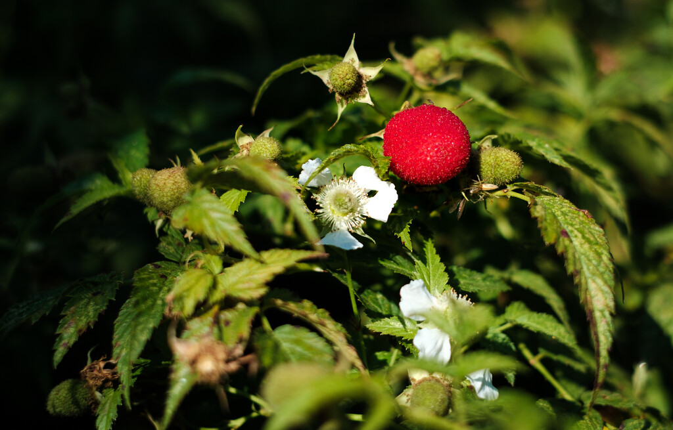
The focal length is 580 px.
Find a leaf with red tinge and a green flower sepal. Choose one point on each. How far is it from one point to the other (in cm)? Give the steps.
Leaf with red tinge: pixel (583, 268), depth ≈ 14.3 cm
Green flower sepal: pixel (348, 80), depth ≈ 15.9 cm
Gap in the image plane ≈ 7.6 cm
Depth gap = 15.9 − 14.3 = 1.6 cm
Total distance = √(gap in the image plane² + depth gap²) = √(7.6² + 1.6²) = 7.8 cm
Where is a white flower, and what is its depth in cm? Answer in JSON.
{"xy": [348, 201], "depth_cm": 15.1}
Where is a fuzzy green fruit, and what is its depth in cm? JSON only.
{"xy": [70, 398], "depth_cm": 14.3}
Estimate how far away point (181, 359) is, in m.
0.12
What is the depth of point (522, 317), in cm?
16.6
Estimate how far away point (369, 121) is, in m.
0.20
